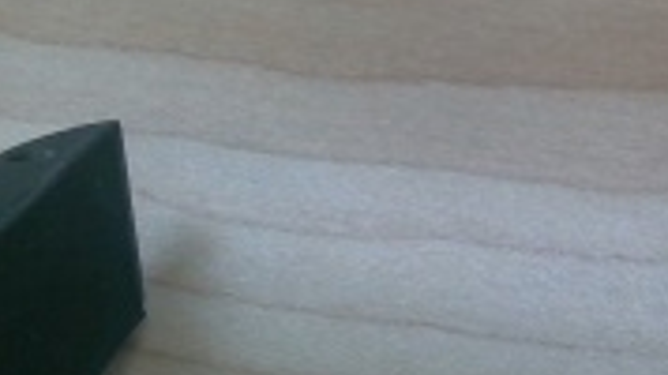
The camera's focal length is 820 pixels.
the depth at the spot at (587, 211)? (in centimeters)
9.7 cm
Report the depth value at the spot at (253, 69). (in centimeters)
11.1 cm
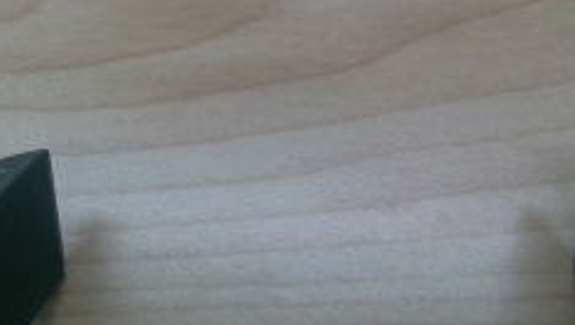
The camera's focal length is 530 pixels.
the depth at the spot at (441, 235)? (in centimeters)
9.9 cm
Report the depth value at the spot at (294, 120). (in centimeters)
10.8 cm
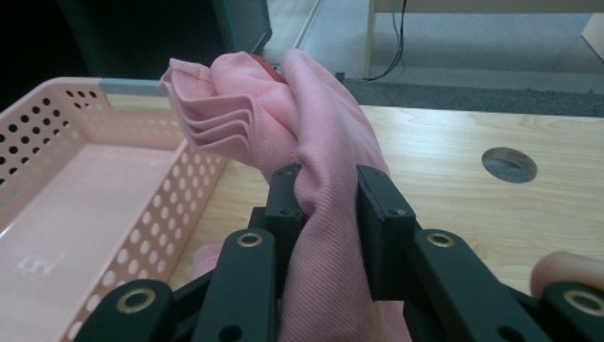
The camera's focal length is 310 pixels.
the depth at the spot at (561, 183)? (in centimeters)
28.8 cm
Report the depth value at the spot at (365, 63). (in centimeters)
157.6 cm
